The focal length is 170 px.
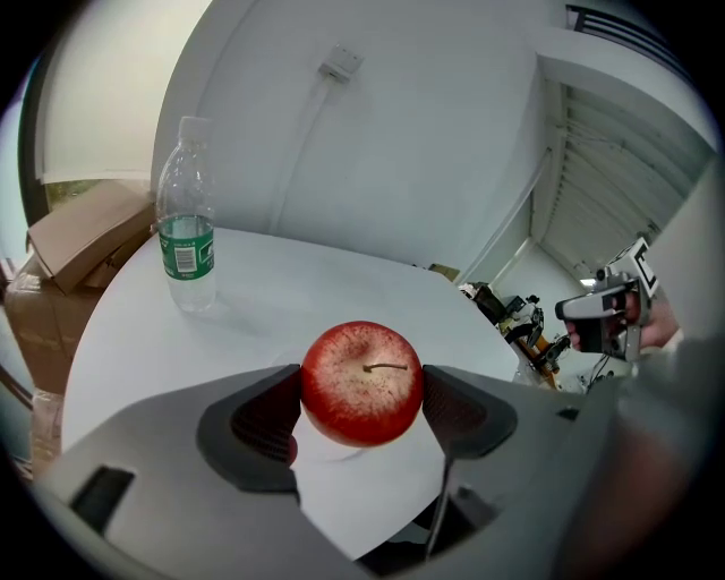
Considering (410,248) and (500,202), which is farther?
(500,202)

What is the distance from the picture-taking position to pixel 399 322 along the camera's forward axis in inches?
14.67

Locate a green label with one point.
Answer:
(188, 256)

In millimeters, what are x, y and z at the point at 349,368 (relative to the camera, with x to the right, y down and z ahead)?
(-6, 37, 74)

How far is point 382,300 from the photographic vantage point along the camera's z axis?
40.8 cm

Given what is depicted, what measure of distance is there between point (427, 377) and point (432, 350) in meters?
0.31

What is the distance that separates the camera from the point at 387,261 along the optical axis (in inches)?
24.53

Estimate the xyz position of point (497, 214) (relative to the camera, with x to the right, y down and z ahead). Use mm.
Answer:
(1181, -651, 1204)

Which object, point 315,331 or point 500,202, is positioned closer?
point 315,331

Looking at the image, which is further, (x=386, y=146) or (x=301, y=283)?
(x=386, y=146)

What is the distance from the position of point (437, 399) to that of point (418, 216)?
818 mm

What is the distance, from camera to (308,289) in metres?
0.32

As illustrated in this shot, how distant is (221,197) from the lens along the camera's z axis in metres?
0.33

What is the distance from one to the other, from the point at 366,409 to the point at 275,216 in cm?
53.4

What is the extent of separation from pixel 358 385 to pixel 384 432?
2.6cm

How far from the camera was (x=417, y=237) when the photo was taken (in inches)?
33.48

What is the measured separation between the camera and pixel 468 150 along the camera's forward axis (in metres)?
0.58

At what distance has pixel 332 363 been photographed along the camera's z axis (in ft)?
0.24

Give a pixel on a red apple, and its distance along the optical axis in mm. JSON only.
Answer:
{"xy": [360, 383], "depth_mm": 70}
